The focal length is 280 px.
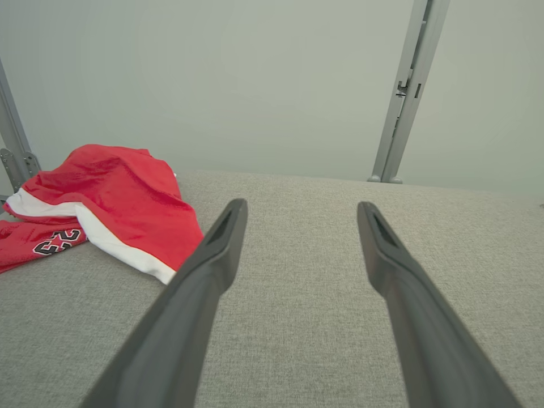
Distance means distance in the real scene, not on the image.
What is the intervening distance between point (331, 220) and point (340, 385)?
188 millimetres

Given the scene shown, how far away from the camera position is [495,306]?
23.6 cm

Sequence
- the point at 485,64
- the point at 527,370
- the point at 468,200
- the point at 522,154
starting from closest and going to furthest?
1. the point at 527,370
2. the point at 468,200
3. the point at 485,64
4. the point at 522,154

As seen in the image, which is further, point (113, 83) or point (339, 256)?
point (113, 83)

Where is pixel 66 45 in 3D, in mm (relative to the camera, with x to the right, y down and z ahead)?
(-472, -364, 635)

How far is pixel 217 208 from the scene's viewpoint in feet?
1.156

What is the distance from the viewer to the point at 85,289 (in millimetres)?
250

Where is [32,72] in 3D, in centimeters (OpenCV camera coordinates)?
(-58.0, -31.9, 67.2)

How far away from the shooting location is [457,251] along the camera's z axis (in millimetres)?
297

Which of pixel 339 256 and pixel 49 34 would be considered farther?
pixel 49 34

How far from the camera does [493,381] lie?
0.049 meters

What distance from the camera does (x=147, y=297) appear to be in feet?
0.795

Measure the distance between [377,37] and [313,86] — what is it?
6.87 inches

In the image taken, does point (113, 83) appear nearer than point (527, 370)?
No

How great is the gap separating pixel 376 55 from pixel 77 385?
719 mm

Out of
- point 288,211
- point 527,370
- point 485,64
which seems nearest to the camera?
point 527,370

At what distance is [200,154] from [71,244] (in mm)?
501

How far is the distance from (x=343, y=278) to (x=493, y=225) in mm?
250

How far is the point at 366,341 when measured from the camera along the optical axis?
0.694 ft

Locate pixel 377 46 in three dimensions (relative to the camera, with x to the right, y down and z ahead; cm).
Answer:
(23.9, -35.8, 58.9)

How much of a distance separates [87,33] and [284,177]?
0.578m

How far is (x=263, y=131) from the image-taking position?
71.3 centimetres

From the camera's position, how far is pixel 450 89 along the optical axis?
62.3 centimetres
